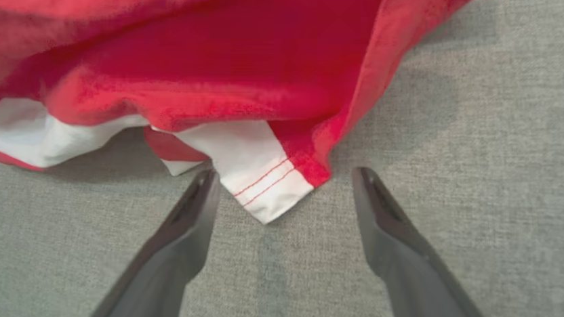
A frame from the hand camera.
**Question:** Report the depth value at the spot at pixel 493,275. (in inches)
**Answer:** 4.2 in

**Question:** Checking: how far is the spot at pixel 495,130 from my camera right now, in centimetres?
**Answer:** 12.0 cm

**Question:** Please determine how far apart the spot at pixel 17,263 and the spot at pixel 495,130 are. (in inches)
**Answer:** 10.1 in

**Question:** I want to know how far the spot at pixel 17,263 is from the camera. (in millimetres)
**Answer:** 193 mm

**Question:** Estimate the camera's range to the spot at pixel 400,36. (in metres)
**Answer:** 0.088 m

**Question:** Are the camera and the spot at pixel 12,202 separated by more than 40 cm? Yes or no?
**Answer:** No

